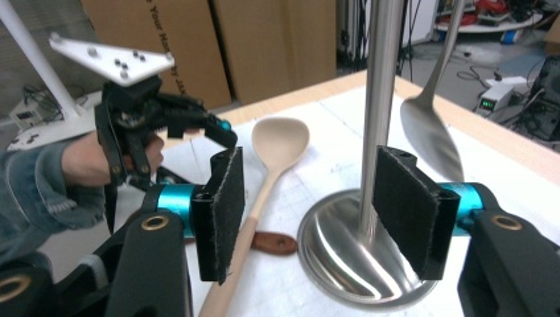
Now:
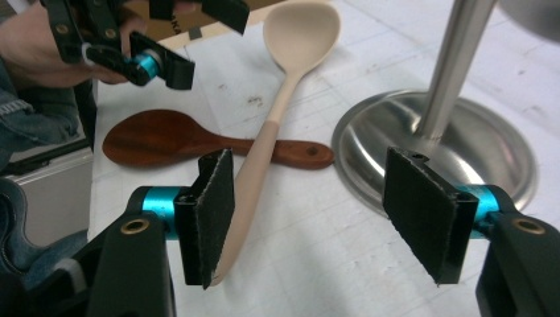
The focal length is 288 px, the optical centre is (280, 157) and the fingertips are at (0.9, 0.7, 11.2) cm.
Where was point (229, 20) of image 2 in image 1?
[222, 142]
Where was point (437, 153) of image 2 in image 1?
[374, 245]
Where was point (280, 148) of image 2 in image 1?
[258, 238]
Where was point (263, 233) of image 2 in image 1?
[241, 308]
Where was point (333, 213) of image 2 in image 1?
[293, 293]
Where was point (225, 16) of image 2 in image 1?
[220, 140]
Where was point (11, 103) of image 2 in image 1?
[63, 203]
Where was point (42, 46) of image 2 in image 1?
[95, 168]
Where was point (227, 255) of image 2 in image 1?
out of view
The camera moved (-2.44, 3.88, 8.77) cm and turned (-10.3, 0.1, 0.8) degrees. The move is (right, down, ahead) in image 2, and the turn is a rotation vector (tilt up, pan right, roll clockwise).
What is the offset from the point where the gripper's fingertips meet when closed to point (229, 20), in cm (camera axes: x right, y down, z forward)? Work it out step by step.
Match in image 1: (222, 142)
Lens distortion: small
Corrected for the turn = (222, 142) rotated by (10.3, -0.1, -0.8) degrees = (219, 90)
Parallax in y = 90 - 20 = 70 px
Pixels from centre = 90 - 157 = -67 px
Depth = (focal length * move down - pixels from centre * move ahead) / parallax = (288 * 3.88 - (-67) * 8.77) / 70 = (1117.44 - (-587.59)) / 70 = 1705.03 / 70 = 24.4 cm
Right of the camera = (x - centre x) * depth / focal length = (229 - 280) * 24.4 / 288 = -4.3 cm
Down from the camera = (y - centre y) * depth / focal length = (20 - 157) * 24.4 / 288 = -11.6 cm
Offset = (right, down, depth) - fingertips = (-4.3, -11.6, 24.4) - (0.9, 0.7, 11.2) = (-5.2, -12.3, 13.2) cm
Between the fingers? no
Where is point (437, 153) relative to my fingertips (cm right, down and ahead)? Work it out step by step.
Match in image 1: (374, 245)
Lens distortion: small
Corrected for the turn = (374, 245) rotated by (10.3, -0.1, -0.8) degrees = (371, 190)
Parallax in x = 371 - 437 = -66 px
Pixels from centre = 371 - 280 = 91 px
Depth = (focal length * move right - pixels from centre * move ahead) / parallax = (288 * (-2.44) - 91 * 8.77) / (-66) = (-702.72 - 798.07) / (-66) = -1500.79 / (-66) = 22.7 cm
Right of the camera = (x - centre x) * depth / focal length = (437 - 280) * 22.7 / 288 = 12.4 cm
Down from the camera = (y - centre y) * depth / focal length = (153 - 157) * 22.7 / 288 = -0.3 cm
Offset = (right, down, depth) - fingertips = (12.4, -0.3, 22.7) - (0.9, 0.7, 11.2) = (11.5, -1.0, 11.5) cm
Between the fingers? no
